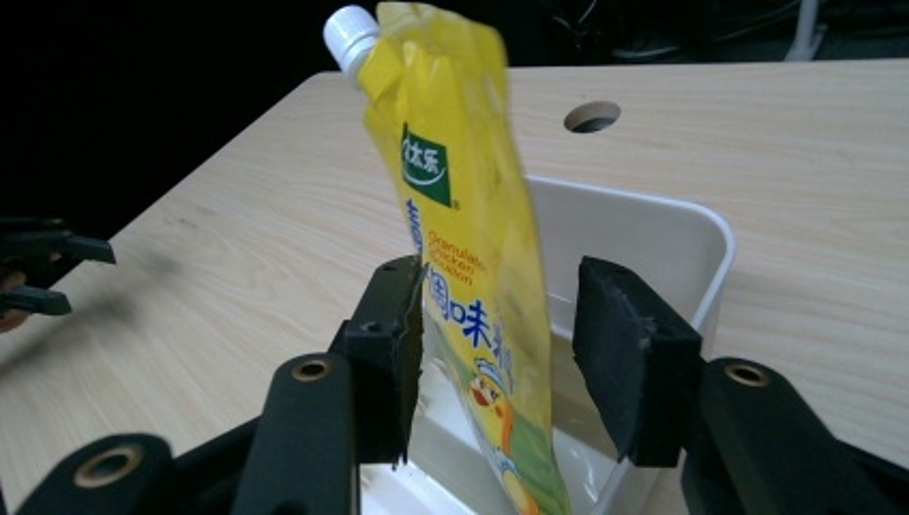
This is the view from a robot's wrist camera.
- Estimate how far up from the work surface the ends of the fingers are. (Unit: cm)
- 15.3 centimetres.
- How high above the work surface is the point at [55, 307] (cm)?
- 6.9 centimetres.
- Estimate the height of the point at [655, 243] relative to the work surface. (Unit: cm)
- 6.9 centimetres.
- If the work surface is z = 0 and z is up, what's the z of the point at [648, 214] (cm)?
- 8.4 centimetres.
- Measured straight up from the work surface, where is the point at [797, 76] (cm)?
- 0.0 centimetres.
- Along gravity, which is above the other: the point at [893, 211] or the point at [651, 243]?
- The point at [651, 243].
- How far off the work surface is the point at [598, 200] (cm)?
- 8.6 centimetres.
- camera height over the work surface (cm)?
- 23.8 centimetres.
